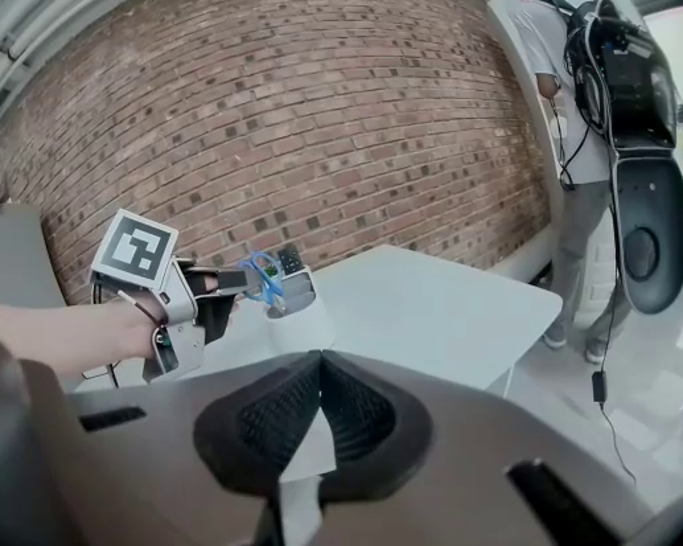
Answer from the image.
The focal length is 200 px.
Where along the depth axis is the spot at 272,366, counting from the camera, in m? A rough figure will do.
0.09 meters
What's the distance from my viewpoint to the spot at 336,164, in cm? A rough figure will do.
68 centimeters
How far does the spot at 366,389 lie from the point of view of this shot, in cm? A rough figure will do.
8 centimeters
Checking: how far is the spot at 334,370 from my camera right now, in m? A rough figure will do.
0.09 meters
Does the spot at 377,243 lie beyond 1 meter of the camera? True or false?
false
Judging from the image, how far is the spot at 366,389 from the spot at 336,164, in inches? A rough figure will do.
30 inches
